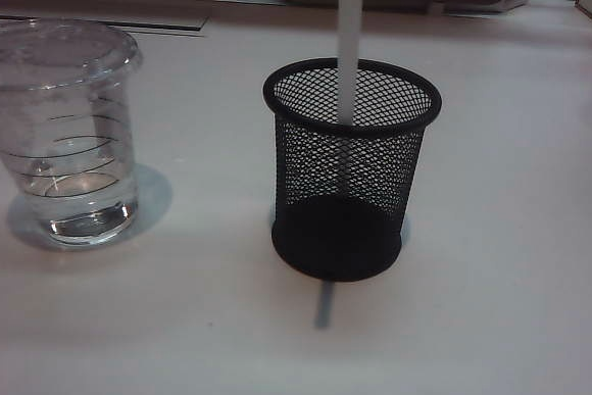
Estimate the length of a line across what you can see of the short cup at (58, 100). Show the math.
True size ≈ 12.5 cm
Edge pixels: (58, 19), (58, 245)
Size in the image = 245 - 19 = 226 px
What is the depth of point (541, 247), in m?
0.303
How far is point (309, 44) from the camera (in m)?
0.566
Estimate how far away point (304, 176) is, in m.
0.235
